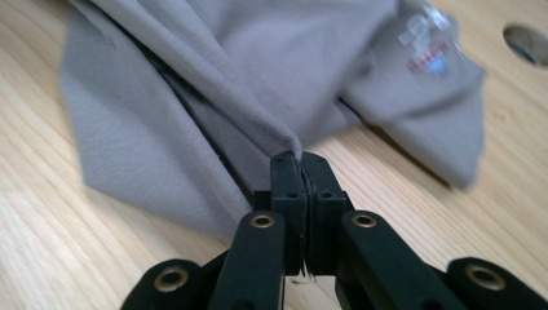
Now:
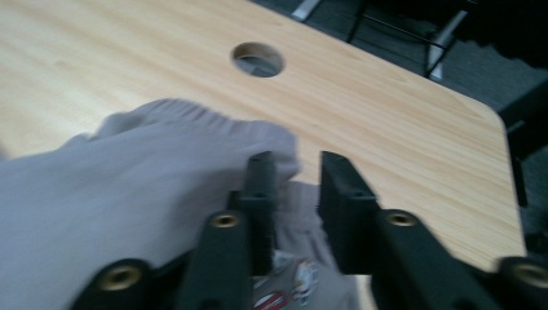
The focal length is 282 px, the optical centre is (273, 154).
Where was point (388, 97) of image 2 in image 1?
out of view
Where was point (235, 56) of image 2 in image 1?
[506, 35]
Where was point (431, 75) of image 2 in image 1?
out of view
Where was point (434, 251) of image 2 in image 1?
on the gripper
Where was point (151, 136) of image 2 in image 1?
[447, 92]
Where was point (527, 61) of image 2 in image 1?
out of view
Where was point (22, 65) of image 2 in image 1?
out of view
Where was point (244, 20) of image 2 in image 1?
out of view
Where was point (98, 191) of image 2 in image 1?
[407, 129]
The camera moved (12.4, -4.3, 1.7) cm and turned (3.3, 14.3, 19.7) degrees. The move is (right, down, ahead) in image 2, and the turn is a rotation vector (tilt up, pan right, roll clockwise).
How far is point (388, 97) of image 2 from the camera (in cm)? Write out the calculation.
In image 1: out of view, so can't triangulate
Depth by eye ≈ 27.2 cm
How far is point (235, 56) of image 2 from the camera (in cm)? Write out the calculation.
In image 1: (506, 35)
Lens distortion: small
With the camera's turn undone = (506, 35) rotated by (-3.3, -14.3, -19.7) degrees = (363, 18)
Parallax in x = 363 − 235 = 128 px
Pixels from centre = 363 − 273 = 90 px
Depth = (focal length × move right − pixels from centre × move ahead) / parallax = (282 × 12.4 − 90 × 1.7) / 128 = (3496.8 − 153) / 128 = 3343.8 / 128 = 26.1 cm
